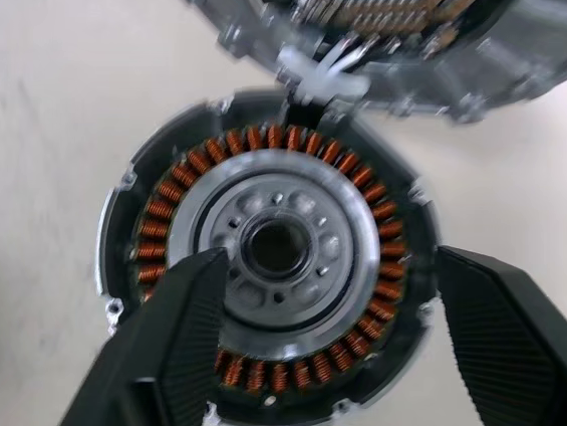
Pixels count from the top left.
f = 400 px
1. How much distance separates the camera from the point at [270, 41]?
0.10 metres
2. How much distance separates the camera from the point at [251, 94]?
0.12 metres
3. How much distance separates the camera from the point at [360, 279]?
0.11 metres
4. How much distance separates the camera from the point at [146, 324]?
0.07 metres
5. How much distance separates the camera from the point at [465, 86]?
0.10 metres
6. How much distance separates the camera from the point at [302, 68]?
0.11 metres
